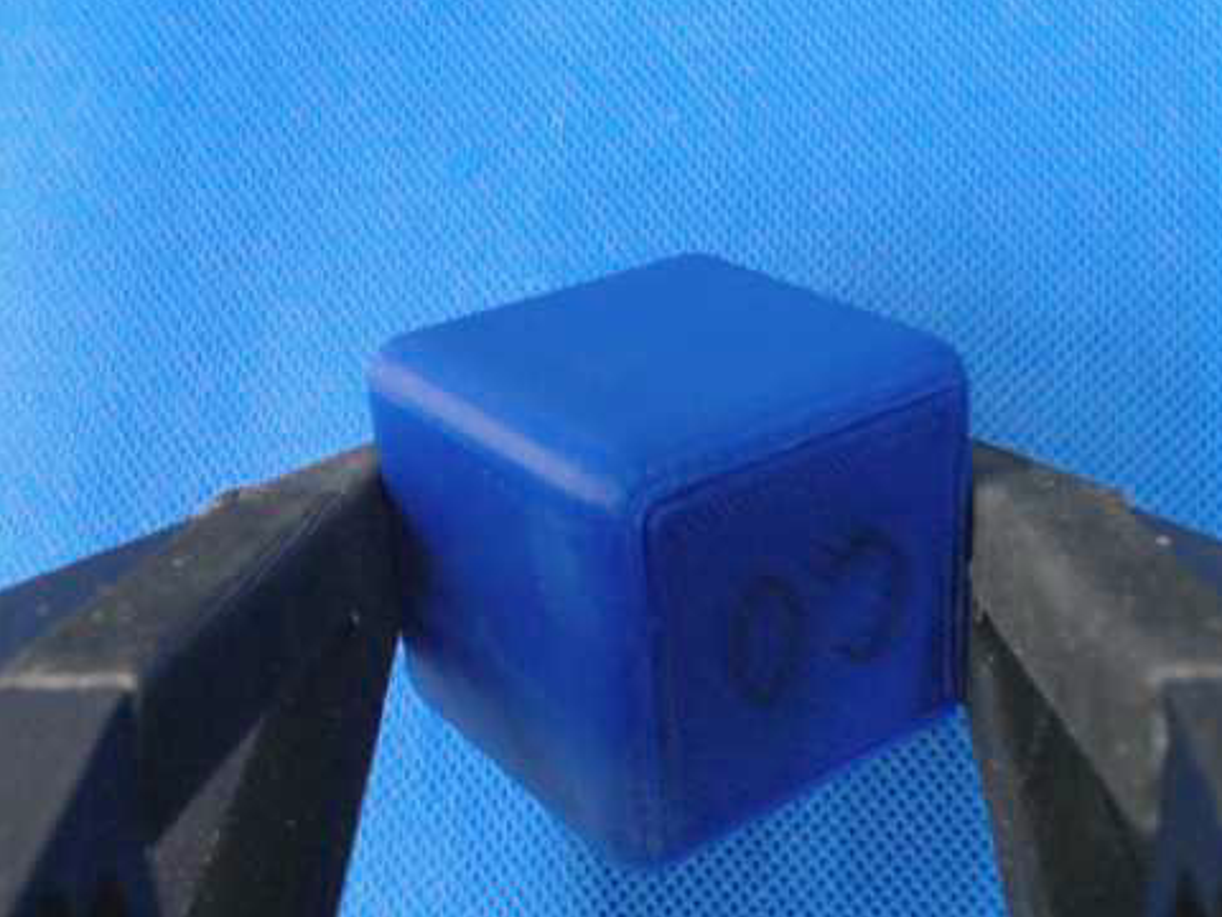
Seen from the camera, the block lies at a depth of 126 millimeters.
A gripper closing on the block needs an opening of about 47 millimeters.
